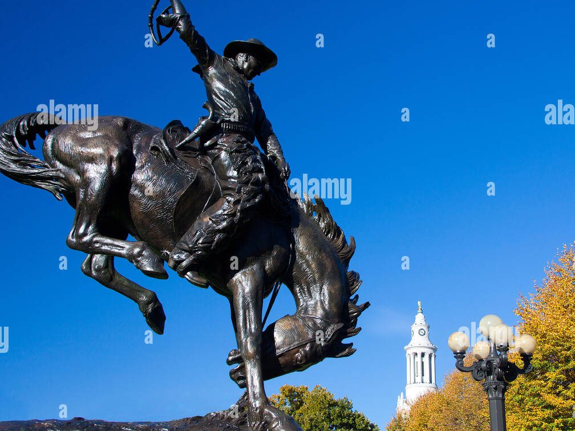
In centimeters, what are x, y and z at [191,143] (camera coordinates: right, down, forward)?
(-94, -70, 643)

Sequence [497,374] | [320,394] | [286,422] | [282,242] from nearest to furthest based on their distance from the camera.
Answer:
[286,422] → [282,242] → [497,374] → [320,394]

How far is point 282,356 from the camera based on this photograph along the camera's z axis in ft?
20.1

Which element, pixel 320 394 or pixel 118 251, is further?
pixel 320 394

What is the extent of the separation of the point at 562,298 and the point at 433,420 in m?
21.1

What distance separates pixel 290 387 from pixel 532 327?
2192cm

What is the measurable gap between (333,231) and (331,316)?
0.98 metres

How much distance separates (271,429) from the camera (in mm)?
5450

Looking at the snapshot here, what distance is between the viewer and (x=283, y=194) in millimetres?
6562

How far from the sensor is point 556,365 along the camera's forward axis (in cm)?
2559

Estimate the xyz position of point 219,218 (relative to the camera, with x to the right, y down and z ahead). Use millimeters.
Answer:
(-623, 23, 5989)

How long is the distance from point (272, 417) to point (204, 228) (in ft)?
5.85

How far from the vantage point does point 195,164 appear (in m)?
6.41

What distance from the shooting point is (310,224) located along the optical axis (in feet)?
22.2

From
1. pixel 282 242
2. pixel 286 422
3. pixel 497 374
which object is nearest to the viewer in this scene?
pixel 286 422

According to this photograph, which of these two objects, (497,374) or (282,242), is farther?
(497,374)

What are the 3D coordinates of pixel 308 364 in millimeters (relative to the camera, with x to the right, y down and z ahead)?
(200, 1431, 6223)

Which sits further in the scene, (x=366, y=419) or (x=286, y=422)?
(x=366, y=419)

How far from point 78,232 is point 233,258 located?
1.41 m

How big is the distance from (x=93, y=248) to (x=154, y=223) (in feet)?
1.97

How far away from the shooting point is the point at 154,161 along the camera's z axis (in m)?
6.26

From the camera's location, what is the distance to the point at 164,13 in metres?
6.38

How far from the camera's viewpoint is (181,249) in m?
6.07
